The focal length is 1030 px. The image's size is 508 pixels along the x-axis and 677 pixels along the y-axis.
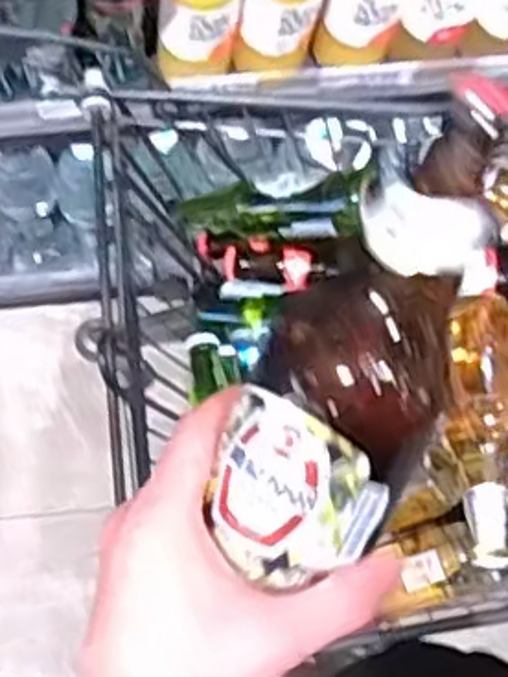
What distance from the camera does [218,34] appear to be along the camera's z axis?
3.567ft

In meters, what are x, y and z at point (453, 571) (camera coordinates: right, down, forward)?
(0.161, 0.189, 0.832)

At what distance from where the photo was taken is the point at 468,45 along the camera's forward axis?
119.7cm

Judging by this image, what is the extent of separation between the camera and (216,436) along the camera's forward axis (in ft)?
1.334

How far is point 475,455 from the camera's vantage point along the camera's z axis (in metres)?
0.820

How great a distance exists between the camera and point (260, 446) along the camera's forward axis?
0.382 m

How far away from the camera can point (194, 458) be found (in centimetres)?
40.1

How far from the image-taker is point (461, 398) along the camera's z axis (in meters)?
0.824

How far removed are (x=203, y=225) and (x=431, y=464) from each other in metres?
0.318

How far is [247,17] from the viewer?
41.53 inches

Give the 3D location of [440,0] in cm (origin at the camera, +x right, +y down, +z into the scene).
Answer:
(18.2, -33.1, 107.1)

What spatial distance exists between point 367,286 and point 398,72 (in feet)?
2.830

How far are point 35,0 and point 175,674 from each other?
0.812m

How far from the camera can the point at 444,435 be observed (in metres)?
0.831

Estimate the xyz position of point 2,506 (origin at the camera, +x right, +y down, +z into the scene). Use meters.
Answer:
(-0.379, 0.254, 1.513)
